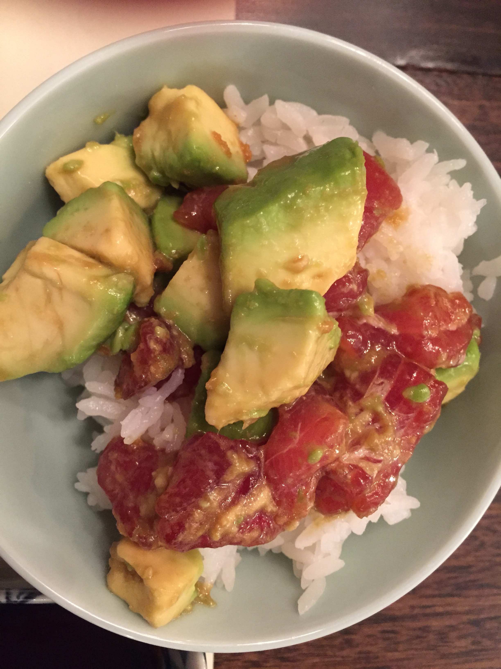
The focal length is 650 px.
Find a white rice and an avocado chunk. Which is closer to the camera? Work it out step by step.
White rice: at (387, 282), depth ~ 16.3 cm
Avocado chunk: at (294, 221), depth ~ 12.8 cm
Depths: 12.8 < 16.3
Answer: avocado chunk
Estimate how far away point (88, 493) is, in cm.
16.0
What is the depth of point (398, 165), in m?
0.166
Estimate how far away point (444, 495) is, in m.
0.159
